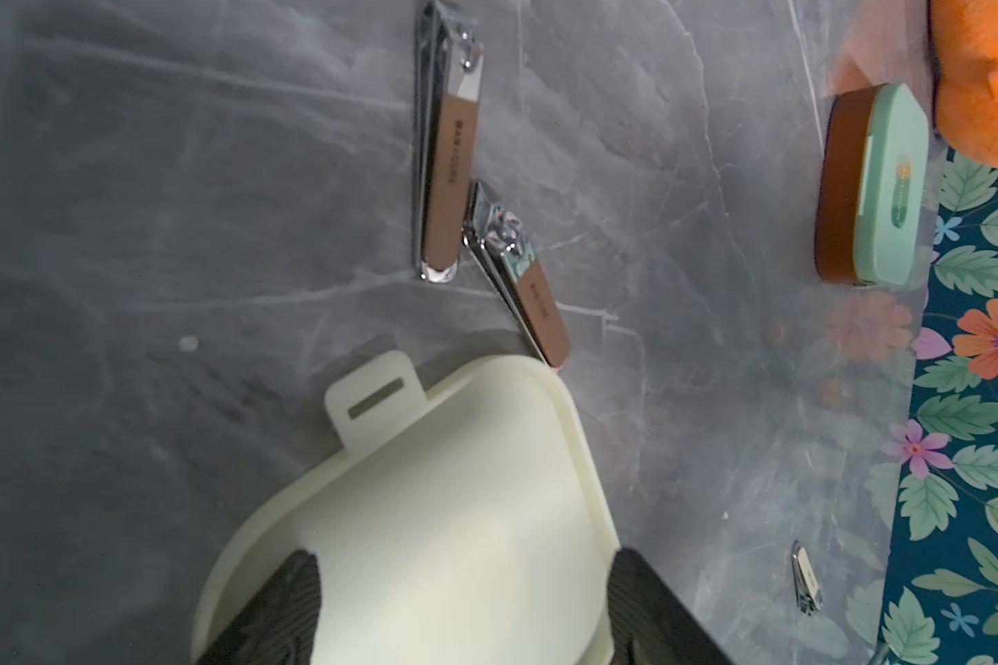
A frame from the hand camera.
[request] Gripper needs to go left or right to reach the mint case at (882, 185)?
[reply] right
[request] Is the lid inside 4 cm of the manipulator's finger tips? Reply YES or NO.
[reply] YES
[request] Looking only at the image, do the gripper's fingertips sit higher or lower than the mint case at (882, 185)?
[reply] lower
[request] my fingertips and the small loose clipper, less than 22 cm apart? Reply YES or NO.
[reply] NO
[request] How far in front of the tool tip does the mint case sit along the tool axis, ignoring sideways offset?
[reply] approximately 20.2 cm
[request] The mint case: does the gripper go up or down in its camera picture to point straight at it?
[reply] up
